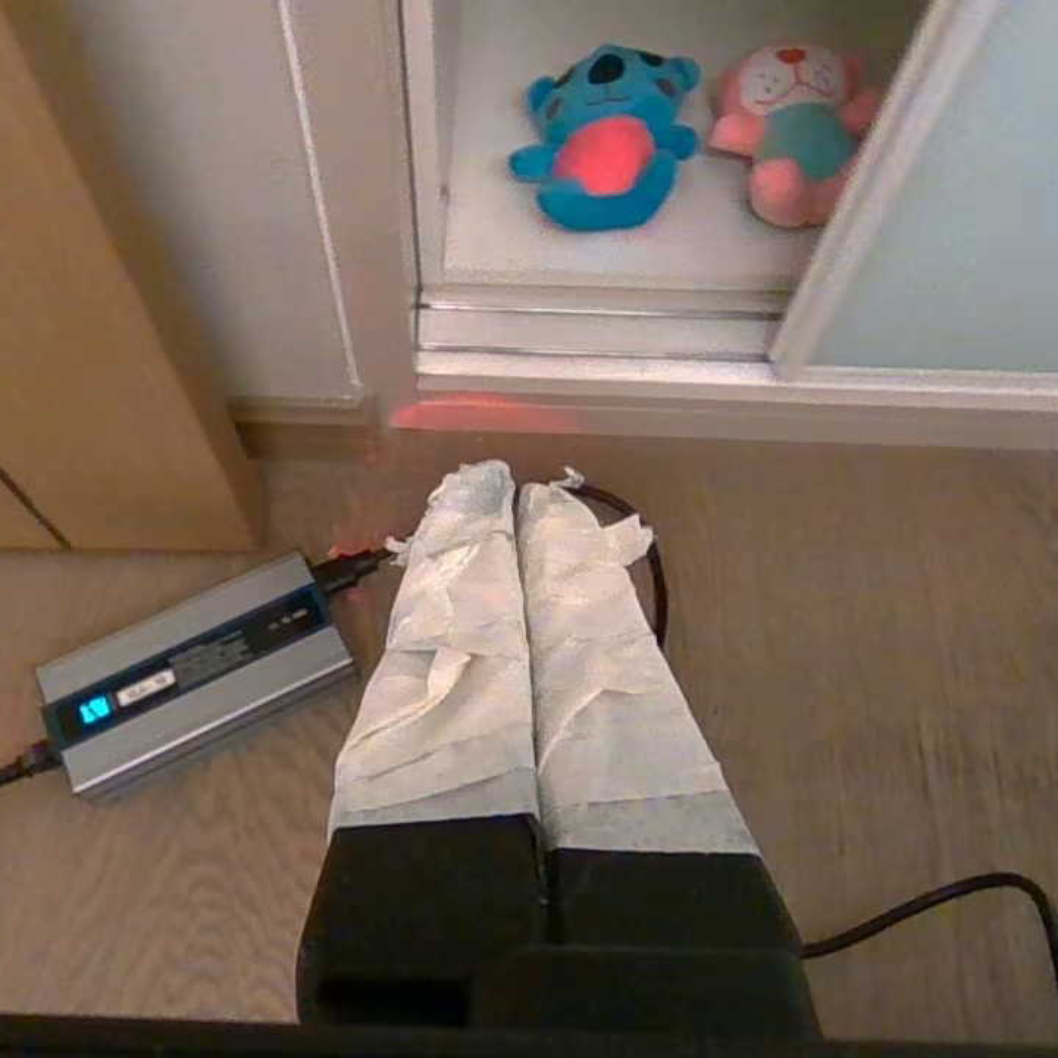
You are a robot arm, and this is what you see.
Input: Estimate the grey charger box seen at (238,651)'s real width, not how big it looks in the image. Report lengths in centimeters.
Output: 10.7 cm
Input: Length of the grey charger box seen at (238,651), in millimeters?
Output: 223 mm
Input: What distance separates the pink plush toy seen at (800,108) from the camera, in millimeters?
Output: 786 mm
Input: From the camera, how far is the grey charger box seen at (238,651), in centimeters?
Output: 72.3 cm
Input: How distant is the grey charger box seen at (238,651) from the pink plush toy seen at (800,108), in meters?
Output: 0.633 m
